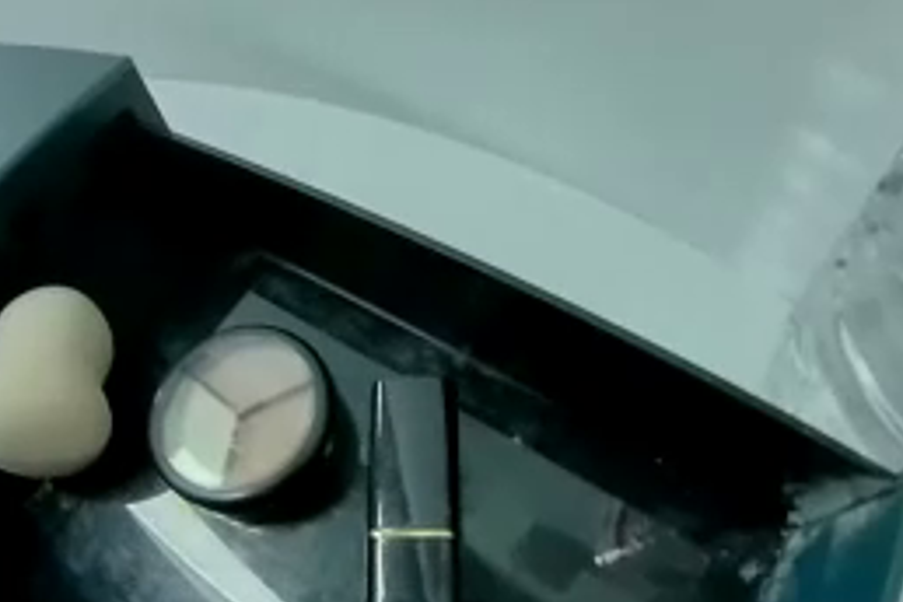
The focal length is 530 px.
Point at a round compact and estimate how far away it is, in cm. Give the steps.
Position in the image: (239, 421)
Endpoints: (172, 483), (308, 347)
Apparent size = √((308 − 172)² + (483 − 347)²) = 192 px
Physical size ≈ 4.8 cm
Depth = focal length × physical size ÷ apparent size = 530 × 4.8 ÷ 192 = 13.2 cm
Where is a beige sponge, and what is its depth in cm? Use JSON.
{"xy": [29, 386], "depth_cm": 11.6}
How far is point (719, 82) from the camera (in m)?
0.11
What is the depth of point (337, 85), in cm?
21.4
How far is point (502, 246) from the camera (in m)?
0.17
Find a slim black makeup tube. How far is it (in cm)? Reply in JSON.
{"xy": [404, 519], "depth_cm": 11.3}
